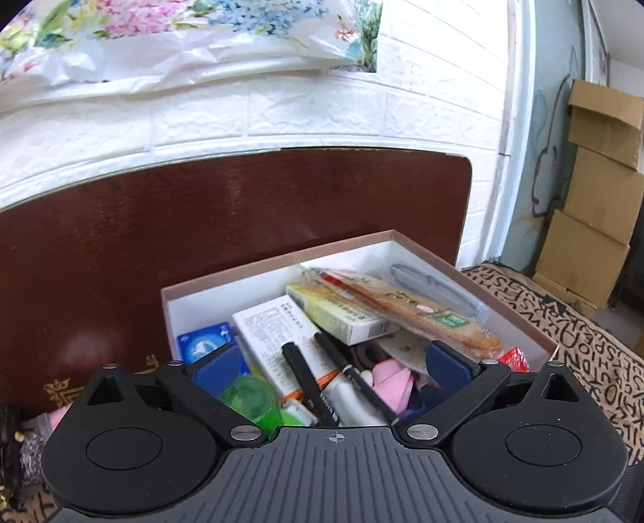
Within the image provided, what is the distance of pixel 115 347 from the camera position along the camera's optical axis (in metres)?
0.256

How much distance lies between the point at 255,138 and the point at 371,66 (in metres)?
0.147

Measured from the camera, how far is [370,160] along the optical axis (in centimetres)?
33.8

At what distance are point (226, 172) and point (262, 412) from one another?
21.0cm

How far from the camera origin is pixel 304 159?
0.961ft

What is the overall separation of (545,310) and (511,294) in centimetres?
7.7

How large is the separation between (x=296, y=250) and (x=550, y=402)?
0.987 ft

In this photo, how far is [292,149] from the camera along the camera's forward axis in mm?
281

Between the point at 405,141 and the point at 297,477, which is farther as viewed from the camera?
the point at 405,141

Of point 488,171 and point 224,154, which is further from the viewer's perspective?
point 488,171

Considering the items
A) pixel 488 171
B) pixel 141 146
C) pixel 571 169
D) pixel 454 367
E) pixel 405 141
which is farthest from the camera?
pixel 571 169

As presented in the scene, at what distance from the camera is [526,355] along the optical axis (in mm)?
244

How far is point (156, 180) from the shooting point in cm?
22.1

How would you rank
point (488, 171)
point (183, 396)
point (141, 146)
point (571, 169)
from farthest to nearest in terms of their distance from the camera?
point (571, 169)
point (488, 171)
point (141, 146)
point (183, 396)

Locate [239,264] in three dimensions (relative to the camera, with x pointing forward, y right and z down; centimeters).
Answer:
(30.5, -9.8, -1.0)

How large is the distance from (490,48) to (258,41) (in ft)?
1.636

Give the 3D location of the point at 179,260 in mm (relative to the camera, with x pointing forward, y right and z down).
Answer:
(265, -148, -13)

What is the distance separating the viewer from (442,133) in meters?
0.440

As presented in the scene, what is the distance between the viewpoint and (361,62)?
24.6cm

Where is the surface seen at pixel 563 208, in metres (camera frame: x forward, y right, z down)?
(0.855, 0.852, -0.242)

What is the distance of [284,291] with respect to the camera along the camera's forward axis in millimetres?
333

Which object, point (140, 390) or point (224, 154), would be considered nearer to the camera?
point (140, 390)

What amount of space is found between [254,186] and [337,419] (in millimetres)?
219
